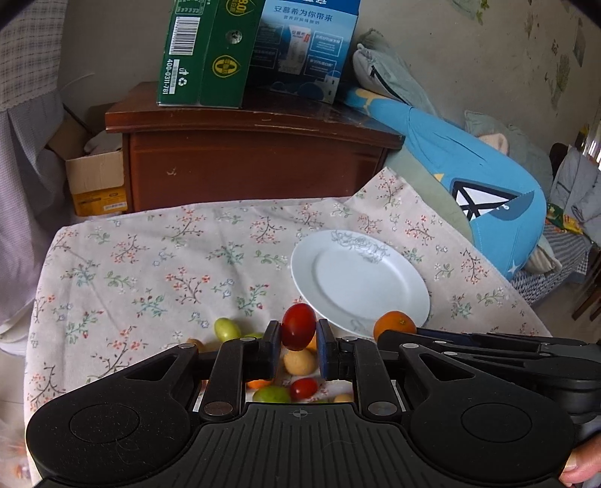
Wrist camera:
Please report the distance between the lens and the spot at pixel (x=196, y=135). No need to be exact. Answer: About 13in.
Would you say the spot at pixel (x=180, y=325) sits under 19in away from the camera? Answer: Yes.
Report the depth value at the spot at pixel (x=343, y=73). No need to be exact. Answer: About 23in.
